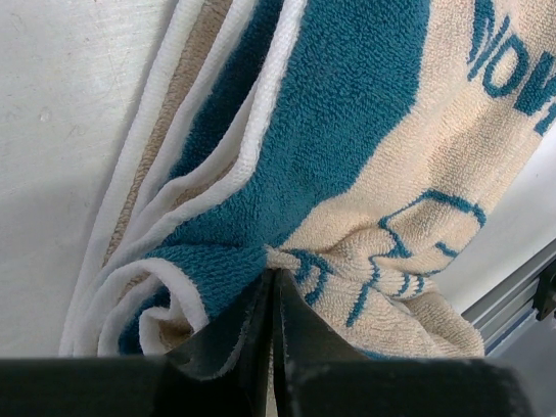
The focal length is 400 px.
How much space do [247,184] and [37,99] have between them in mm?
57

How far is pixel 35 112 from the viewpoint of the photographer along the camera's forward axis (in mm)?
103

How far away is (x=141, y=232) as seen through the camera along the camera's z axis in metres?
0.12

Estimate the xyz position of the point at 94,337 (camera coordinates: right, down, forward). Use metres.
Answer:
(-0.056, 0.040, 0.124)

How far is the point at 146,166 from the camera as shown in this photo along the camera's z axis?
0.12 m

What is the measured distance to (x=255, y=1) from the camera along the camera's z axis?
0.333 ft

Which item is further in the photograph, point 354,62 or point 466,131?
point 466,131

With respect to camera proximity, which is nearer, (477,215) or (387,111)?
(387,111)

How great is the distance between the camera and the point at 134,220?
0.12 metres

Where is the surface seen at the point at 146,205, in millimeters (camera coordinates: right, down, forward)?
(-39, -1, 119)

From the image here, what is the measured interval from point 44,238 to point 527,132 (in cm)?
19.3

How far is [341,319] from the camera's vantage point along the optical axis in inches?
5.70

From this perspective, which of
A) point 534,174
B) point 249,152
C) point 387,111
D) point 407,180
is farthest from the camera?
point 534,174

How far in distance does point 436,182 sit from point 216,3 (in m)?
0.11

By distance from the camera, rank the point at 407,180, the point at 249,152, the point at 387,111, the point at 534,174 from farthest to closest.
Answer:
1. the point at 534,174
2. the point at 407,180
3. the point at 387,111
4. the point at 249,152

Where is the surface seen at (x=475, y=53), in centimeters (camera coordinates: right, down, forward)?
(7.1, -5.6, 13.9)

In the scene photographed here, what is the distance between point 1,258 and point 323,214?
0.316ft

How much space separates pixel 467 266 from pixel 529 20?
179 mm

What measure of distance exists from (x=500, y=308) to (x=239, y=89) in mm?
344

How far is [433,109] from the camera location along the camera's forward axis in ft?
0.46

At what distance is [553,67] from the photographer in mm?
158

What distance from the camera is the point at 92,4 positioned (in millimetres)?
100

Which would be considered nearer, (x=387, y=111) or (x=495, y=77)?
(x=387, y=111)
